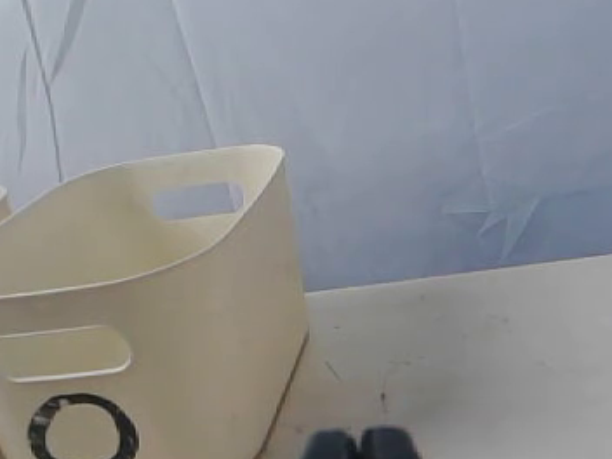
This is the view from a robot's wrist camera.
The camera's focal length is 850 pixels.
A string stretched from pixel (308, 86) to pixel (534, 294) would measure 0.300 metres.
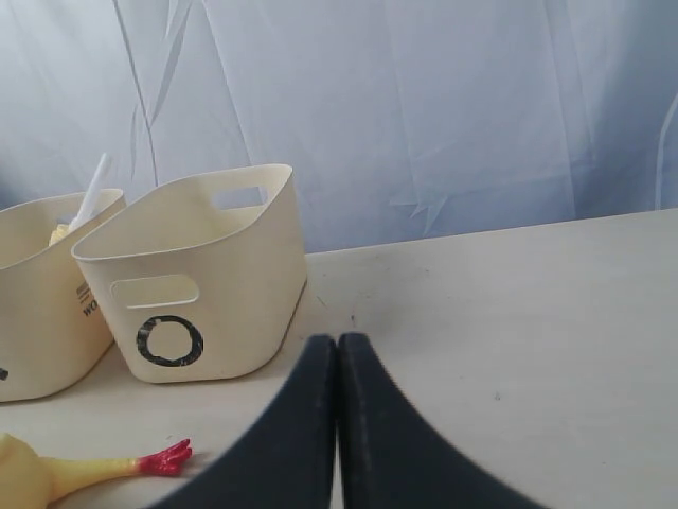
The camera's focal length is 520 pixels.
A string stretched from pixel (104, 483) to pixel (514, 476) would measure 0.303 metres.
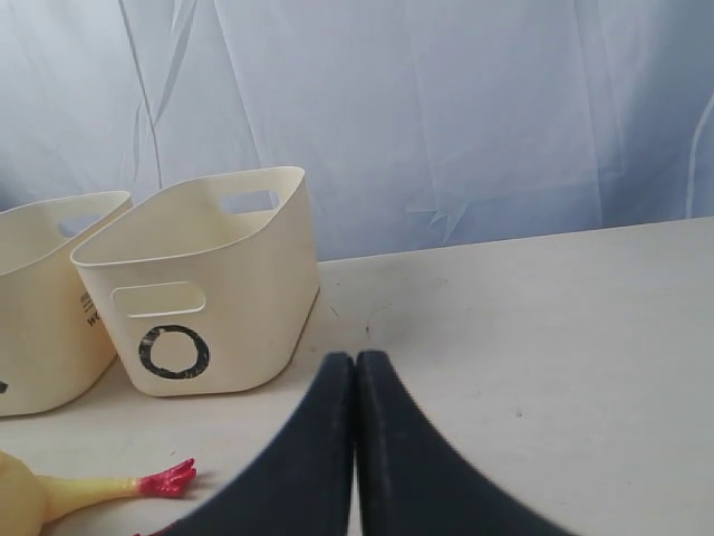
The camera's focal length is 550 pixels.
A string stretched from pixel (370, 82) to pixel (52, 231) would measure 0.463 metres.
